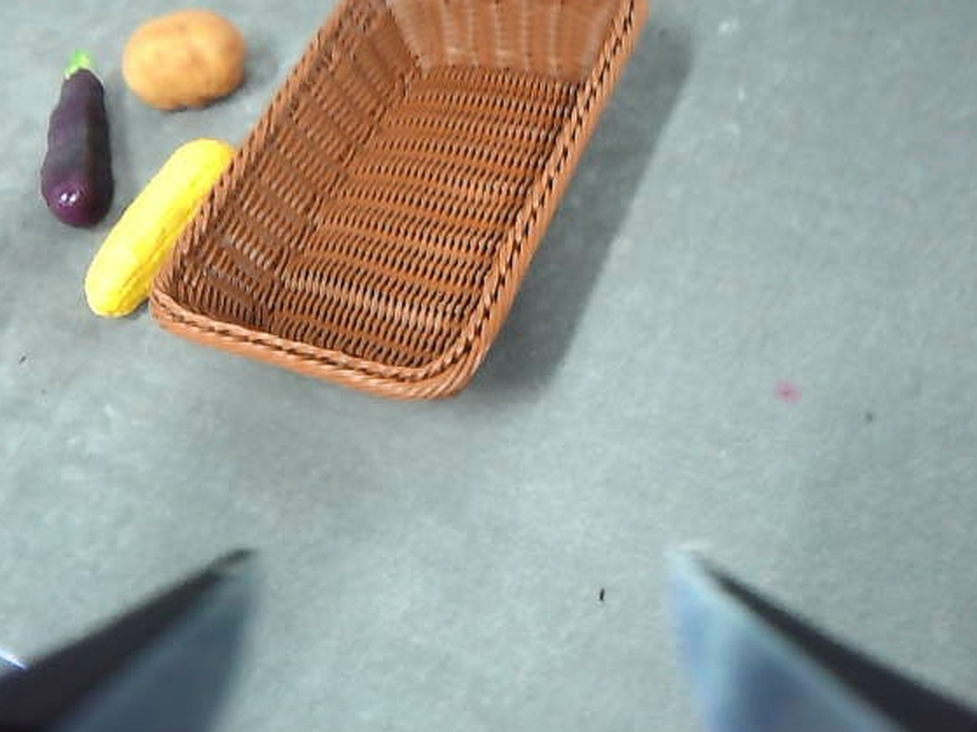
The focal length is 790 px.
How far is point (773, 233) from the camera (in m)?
0.42
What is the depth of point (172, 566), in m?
0.41
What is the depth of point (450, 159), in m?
0.48
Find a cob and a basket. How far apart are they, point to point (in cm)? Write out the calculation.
Cob: pixel (154, 227), depth ≈ 47.5 cm
Basket: pixel (509, 241), depth ≈ 37.2 cm
Difference across the image ≈ 21.1 cm
Depth difference = 47.5 − 37.2 = 10.3 cm
Total distance = √(difference across the image² + depth difference²) = √(21.1² + 10.3²) = 23.5 cm
